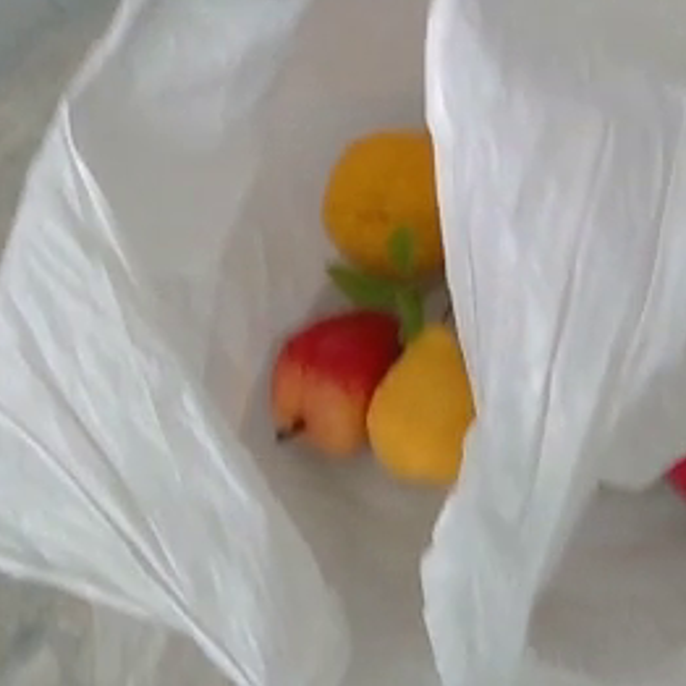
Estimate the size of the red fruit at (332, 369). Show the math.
True span ≈ 5.9 cm
Edge pixels: (305, 442), (354, 311)
Span in the image = √((354 - 305)² + (442 - 311)²) = 140 px
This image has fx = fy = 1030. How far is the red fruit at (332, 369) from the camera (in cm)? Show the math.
Distance = focal length · true span / span in the image = 1030 · 5.9 / 140 = 43.4 cm
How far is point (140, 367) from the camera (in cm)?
21.8
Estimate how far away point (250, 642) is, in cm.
19.9
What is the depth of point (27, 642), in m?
0.443
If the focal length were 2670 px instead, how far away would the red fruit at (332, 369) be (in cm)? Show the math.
Distance = focal length · true span / span in the image = 2670 · 5.9 / 140 = 112.5 cm
